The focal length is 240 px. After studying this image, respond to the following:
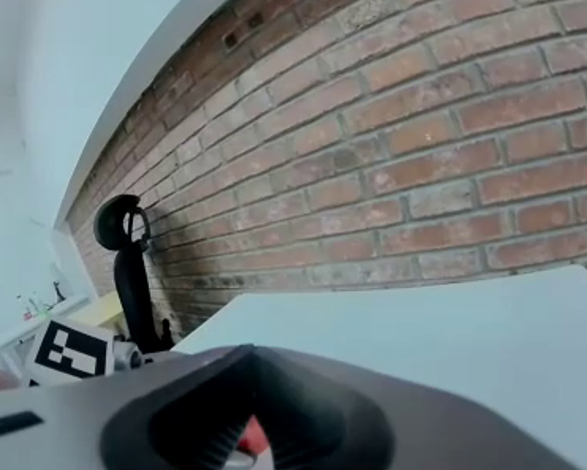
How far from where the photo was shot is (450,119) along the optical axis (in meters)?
0.32

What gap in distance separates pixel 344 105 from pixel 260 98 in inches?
7.05

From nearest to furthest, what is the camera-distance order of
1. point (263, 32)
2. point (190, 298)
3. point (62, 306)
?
point (263, 32)
point (190, 298)
point (62, 306)

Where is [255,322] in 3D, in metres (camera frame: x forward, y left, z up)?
(0.517, 0.083, -0.197)

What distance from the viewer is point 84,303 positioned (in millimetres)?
1345

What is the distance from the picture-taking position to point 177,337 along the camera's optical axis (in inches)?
40.51

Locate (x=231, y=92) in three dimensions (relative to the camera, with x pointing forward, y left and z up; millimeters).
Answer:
(477, 133, 321)

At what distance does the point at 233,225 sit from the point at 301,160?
0.840ft

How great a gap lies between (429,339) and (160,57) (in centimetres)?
77.7

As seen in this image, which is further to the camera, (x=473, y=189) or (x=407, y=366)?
(x=473, y=189)

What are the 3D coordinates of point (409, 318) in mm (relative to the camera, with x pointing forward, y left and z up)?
(366, -190, -136)

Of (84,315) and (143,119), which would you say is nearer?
(143,119)

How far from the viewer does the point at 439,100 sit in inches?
12.61

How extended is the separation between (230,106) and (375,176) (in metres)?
0.35

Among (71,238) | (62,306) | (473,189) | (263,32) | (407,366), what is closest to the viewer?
(407,366)

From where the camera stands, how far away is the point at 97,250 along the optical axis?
1.26m

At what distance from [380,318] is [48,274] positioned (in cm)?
237.5

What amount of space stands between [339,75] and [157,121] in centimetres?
55.0

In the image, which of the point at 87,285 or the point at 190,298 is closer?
the point at 190,298

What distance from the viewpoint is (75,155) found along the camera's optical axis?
0.70 m

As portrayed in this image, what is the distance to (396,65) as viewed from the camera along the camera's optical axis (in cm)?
32.9

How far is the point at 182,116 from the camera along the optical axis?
0.56m

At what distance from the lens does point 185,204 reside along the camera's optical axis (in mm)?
672
